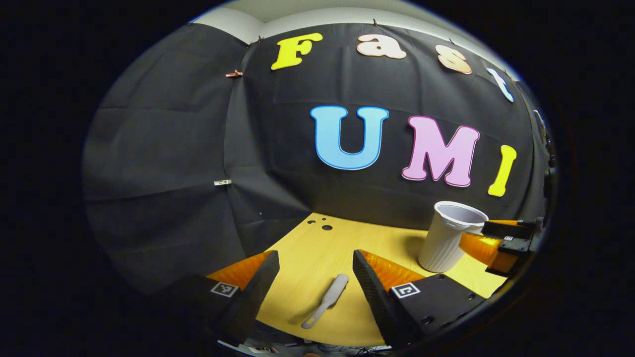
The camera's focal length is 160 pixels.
What's the depth of the spot at (333, 191) in this frame (meters)? Leave out the unit.

0.830

Relative to the camera, is the spot at (337, 158) farther off than the spot at (379, 259)? Return a boolean.

True

What is the depth value of the spot at (353, 118) (meters)? Leave out the unit.

0.666

Range to the spot at (378, 273) (meters)? Leave out the unit.

0.090

Looking at this photo, is the spot at (412, 246) or the spot at (249, 290) farther from where the picture was taken?

spot at (412, 246)

